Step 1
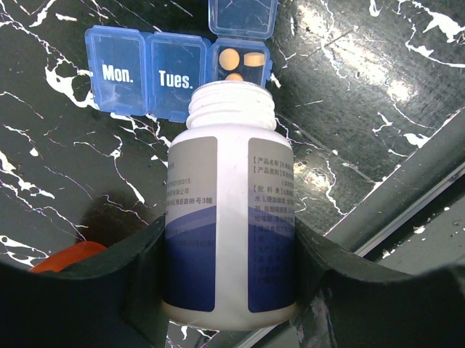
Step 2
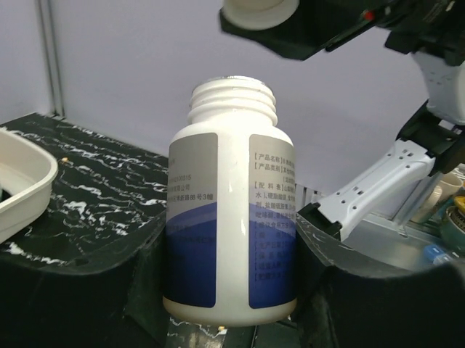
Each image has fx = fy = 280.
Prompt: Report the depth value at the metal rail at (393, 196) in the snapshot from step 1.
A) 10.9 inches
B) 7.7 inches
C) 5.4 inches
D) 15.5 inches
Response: B)

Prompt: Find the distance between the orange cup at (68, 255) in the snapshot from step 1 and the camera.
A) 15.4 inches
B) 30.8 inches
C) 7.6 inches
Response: C)

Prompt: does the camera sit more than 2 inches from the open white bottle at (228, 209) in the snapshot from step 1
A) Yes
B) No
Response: A)

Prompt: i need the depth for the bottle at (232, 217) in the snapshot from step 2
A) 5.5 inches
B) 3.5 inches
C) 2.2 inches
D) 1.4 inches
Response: B)

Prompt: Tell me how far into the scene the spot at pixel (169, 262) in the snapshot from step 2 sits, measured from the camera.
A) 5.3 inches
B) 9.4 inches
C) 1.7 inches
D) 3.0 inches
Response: D)

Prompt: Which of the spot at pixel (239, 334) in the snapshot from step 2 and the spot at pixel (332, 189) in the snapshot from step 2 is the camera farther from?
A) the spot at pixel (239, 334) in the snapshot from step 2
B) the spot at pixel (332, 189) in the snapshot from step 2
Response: B)

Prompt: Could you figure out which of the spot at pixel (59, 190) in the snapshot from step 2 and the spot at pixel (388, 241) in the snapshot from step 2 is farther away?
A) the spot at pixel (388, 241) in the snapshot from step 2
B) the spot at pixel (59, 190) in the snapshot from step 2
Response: A)

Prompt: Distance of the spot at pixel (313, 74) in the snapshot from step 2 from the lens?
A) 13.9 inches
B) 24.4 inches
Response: B)

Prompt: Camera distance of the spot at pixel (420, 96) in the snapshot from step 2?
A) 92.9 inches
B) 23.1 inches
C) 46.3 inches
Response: B)

